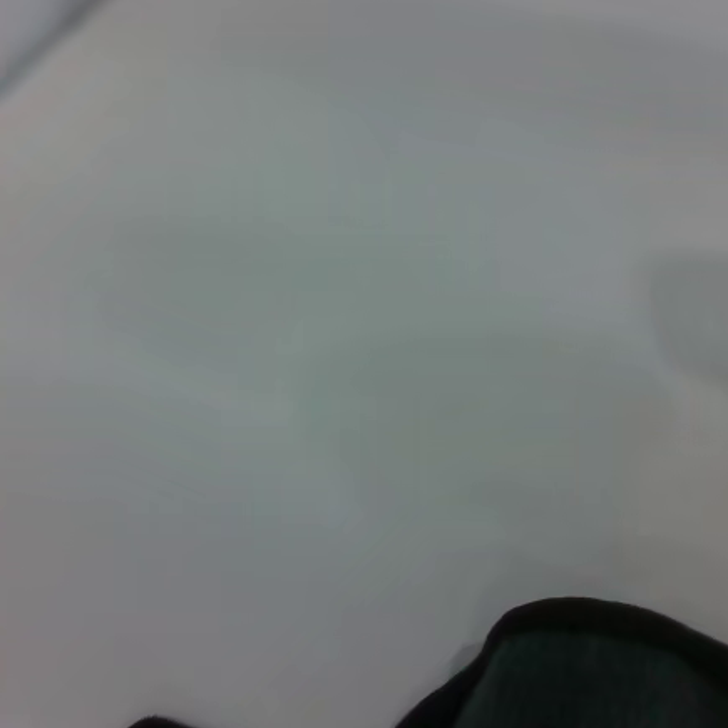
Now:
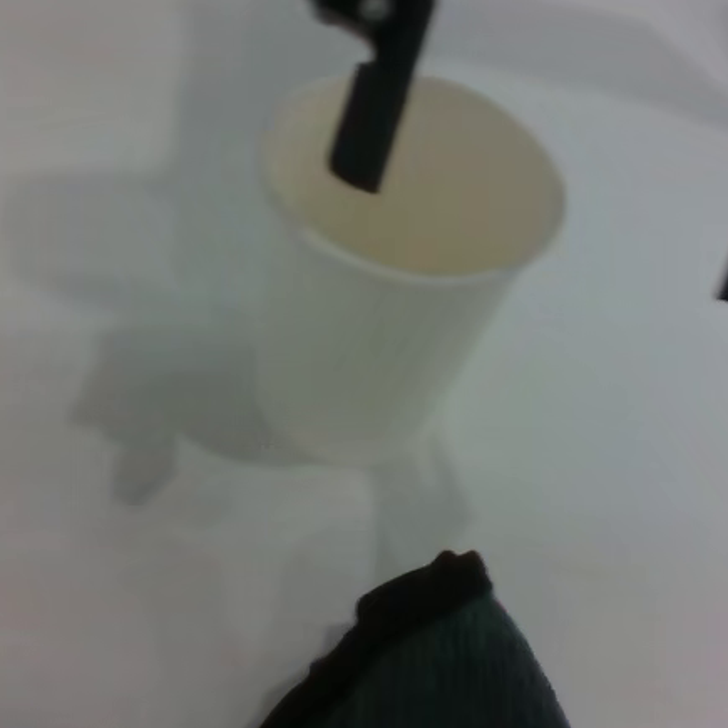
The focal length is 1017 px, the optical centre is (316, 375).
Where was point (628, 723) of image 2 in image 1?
out of view
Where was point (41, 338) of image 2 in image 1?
[697, 407]
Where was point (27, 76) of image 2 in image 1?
[670, 139]
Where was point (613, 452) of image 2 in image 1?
out of view
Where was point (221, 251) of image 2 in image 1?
out of view
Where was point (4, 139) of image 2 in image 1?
[650, 202]
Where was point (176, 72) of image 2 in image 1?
out of view
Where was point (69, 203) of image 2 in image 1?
[718, 271]
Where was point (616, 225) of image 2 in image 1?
out of view
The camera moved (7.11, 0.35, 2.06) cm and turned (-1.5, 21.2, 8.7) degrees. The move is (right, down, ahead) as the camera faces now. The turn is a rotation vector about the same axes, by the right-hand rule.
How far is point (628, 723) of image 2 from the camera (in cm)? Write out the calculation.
Same point in image 1: out of view, so can't triangulate
Estimated depth ≈ 23.8 cm
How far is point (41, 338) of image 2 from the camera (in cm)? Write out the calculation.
Same point in image 1: (697, 407)
Lens distortion: small
Corrected for the turn = (697, 407) rotated by (1.5, -21.2, -8.7) degrees = (304, 352)
Shift in x = 304 − 41 = 263 px
Pixels from centre = 304 − 316 = -12 px
Depth = (focal length × move right − pixels from centre × move ahead) / shift = (1017 × 7.11 − (-12) × 2.06) / 263 = (7230.87 − (-24.72)) / 263 = 7255.59 / 263 = 27.6 cm
